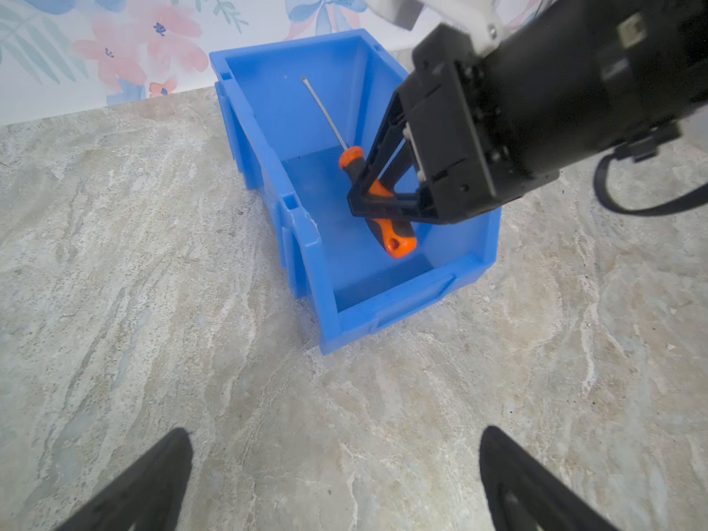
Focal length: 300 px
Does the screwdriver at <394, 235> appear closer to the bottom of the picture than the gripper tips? Nope
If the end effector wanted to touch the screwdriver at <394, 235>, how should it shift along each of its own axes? Right by 1.5 in, up by 0.9 in, forward by 4.6 in
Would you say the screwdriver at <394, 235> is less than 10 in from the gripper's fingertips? Yep
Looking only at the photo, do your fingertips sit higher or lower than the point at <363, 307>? Lower
